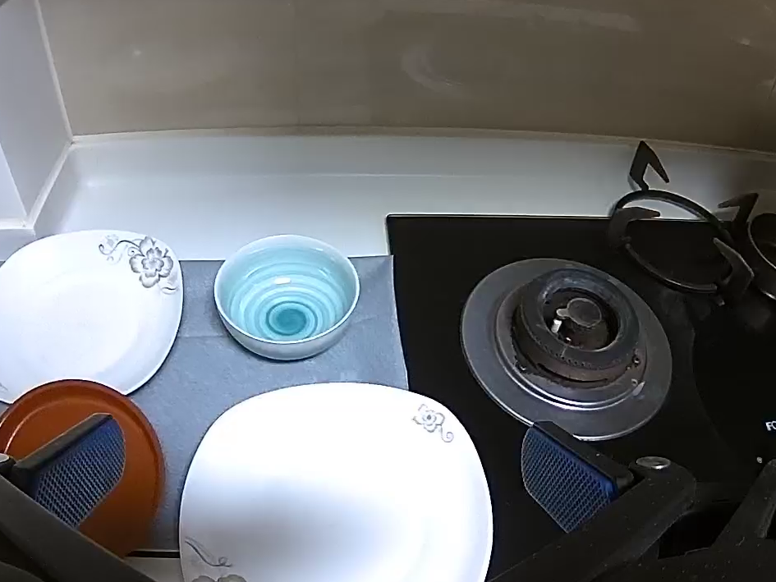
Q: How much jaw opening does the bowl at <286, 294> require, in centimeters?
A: 11.9
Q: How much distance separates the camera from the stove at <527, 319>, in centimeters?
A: 47.7
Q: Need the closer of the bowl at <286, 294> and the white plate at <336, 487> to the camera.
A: white plate
